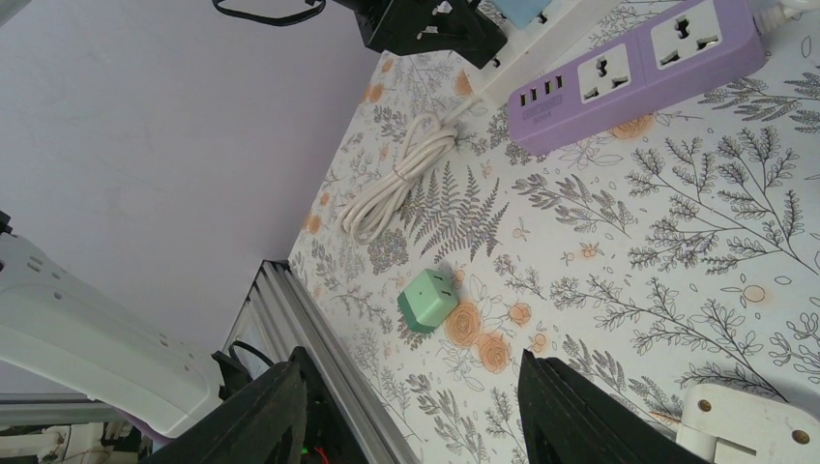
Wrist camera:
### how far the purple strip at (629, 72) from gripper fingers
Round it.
27 centimeters

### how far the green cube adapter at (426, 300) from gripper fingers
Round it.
27 centimeters

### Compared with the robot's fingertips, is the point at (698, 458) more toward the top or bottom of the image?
bottom

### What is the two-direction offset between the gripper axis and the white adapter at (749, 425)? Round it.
right by 16 centimeters and down by 10 centimeters

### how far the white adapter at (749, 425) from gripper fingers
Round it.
20 centimeters

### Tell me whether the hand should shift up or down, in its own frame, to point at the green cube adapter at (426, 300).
down

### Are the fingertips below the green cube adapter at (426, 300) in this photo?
yes

